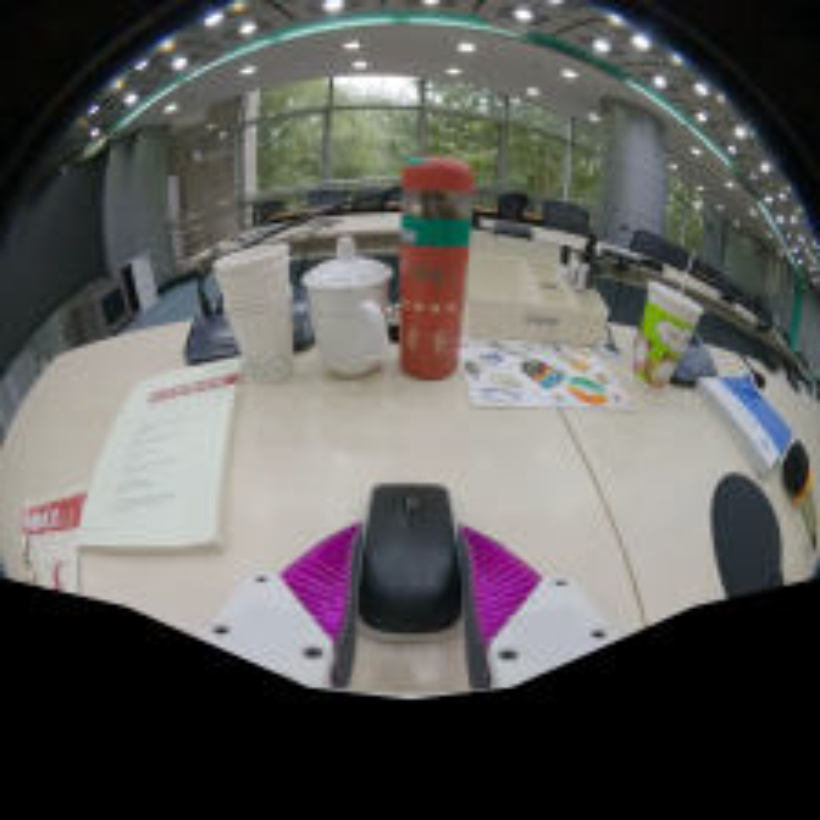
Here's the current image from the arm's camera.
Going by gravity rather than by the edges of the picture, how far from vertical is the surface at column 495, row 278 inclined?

approx. 51°

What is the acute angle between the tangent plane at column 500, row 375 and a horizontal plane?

approx. 1°

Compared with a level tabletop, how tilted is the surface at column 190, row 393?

approx. 1°

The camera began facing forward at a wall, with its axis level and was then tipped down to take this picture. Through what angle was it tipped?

approx. 40°

